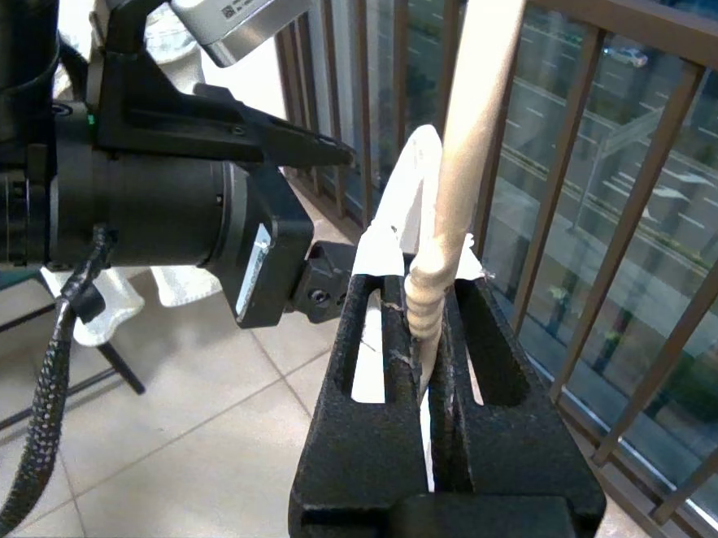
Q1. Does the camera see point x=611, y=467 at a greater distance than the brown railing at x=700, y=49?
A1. Yes.

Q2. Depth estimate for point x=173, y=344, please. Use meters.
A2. Around 1.606 m.

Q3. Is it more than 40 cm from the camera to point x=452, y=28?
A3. Yes.

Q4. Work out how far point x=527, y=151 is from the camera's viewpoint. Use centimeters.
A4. Around 81.3 cm.

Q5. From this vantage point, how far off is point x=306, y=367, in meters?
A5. Around 1.480 m.

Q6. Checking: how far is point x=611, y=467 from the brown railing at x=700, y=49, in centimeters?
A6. Around 69.8 cm.

